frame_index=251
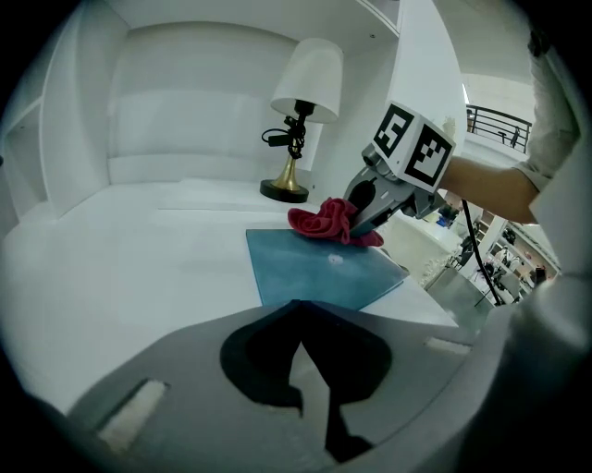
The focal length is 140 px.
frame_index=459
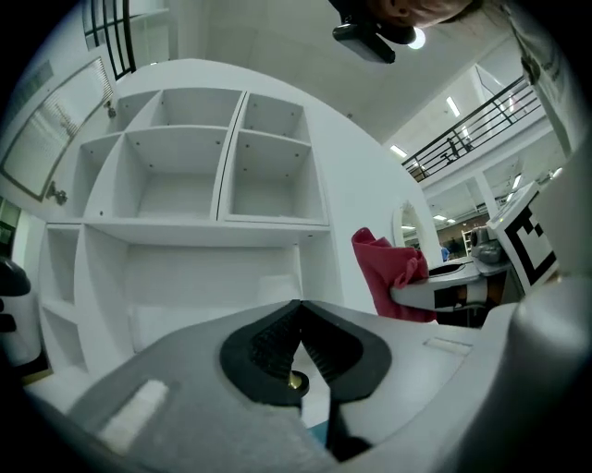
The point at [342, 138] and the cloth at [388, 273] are 1209 millimetres apart.
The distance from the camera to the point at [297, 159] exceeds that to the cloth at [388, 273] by 360 millimetres.
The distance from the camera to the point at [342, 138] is 974 millimetres.
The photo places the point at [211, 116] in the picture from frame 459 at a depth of 492 millimetres.
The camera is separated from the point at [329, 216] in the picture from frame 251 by 196 millimetres.
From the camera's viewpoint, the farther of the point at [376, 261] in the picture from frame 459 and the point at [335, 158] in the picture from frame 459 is the point at [335, 158] in the picture from frame 459.
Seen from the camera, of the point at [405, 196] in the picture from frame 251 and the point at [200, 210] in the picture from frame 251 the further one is the point at [200, 210] in the picture from frame 251.
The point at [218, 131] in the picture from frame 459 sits 341 millimetres from the camera.
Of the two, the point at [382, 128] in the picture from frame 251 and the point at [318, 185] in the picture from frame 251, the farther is the point at [318, 185] in the picture from frame 251.
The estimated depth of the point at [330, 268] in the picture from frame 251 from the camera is 167 millimetres.
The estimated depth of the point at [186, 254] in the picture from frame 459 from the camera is 412 millimetres.
